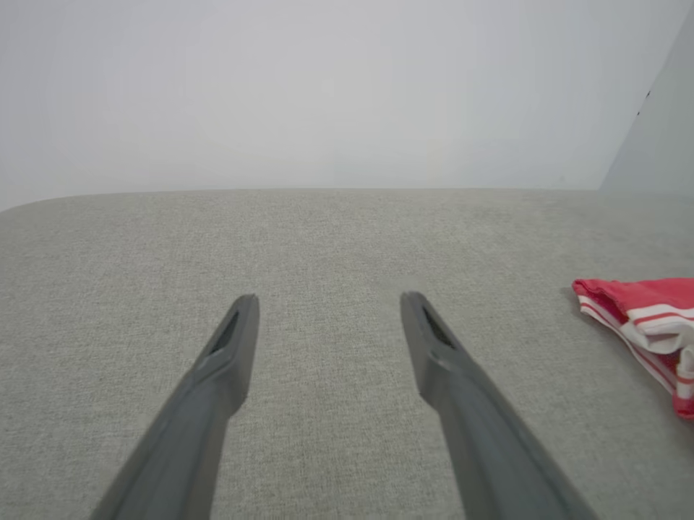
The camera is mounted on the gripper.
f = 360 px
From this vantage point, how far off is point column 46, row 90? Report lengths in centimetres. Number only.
46
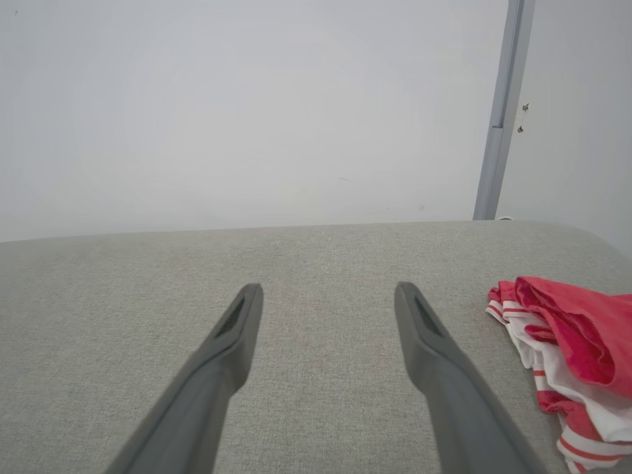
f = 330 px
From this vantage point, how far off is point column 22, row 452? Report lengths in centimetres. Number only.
22
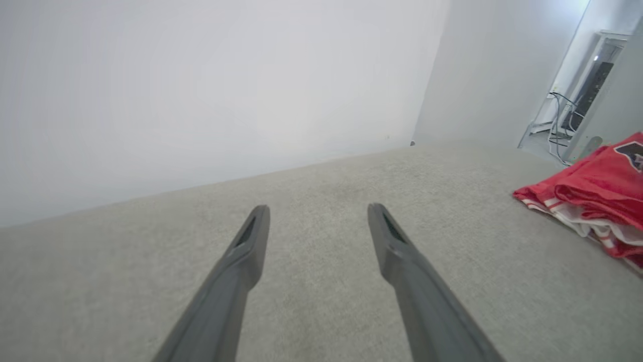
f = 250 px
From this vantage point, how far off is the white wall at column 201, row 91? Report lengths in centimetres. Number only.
42
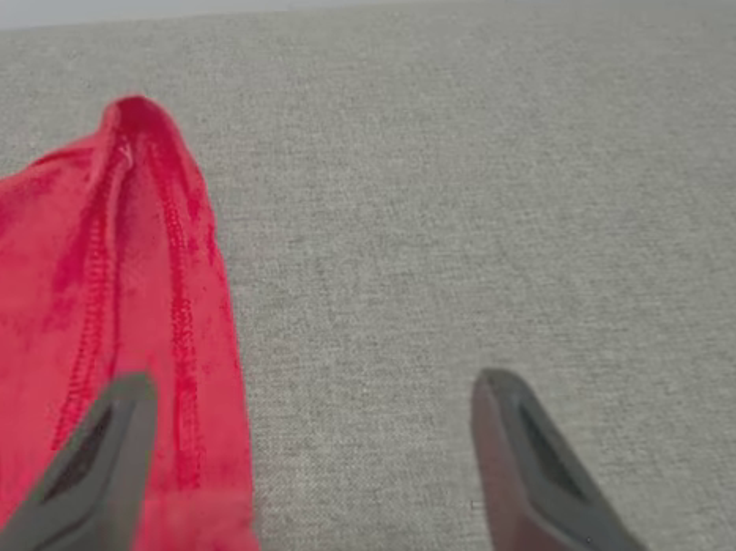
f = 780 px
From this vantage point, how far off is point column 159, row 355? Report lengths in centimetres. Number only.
20
